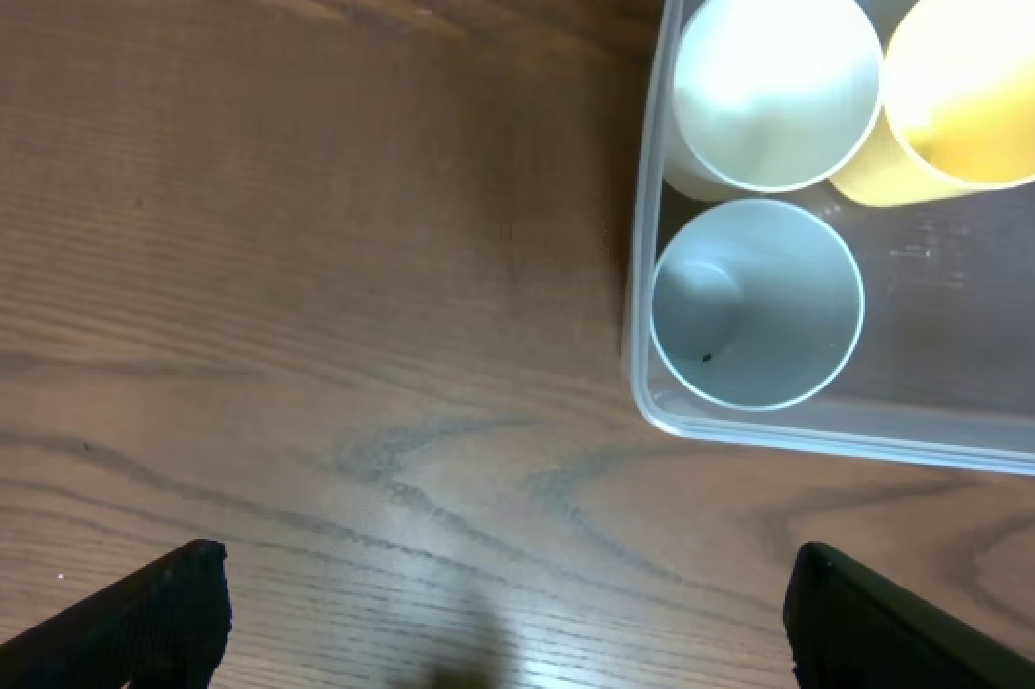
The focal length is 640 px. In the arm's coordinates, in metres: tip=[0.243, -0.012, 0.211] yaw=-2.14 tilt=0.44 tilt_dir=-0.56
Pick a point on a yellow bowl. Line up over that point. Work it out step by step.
Yellow bowl: pixel (994, 61)
Where the gripper would land: (498, 413)
Gap right in the picture ≈ 0.190 m
Gap up in the picture ≈ 0.145 m
Picture right, in the arm's axes = (cos(yaw), sin(yaw)) = (cos(-2.14), sin(-2.14)) = (-0.539, -0.842)
Picture up, in the arm's axes = (-sin(yaw), cos(yaw)) = (0.842, -0.539)
Move = gap right × picture right + gap up × picture up = 0.190 × (-0.539, -0.842) + 0.145 × (0.842, -0.539) = (0.020, -0.238) m
Target = tip + move = (0.243, -0.012) + (0.020, -0.238) = (0.263, -0.250) m
Length of the move = √(0.020² + (-0.238)²) = 0.239 m
Lined up already (within 0.02 m)? 0.239 ≥ 0.02, so no
